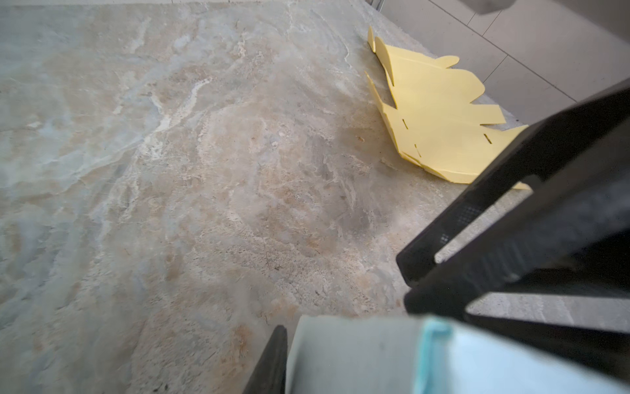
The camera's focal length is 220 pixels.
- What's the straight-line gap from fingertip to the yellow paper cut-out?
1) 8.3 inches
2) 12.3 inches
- 2) 12.3 inches
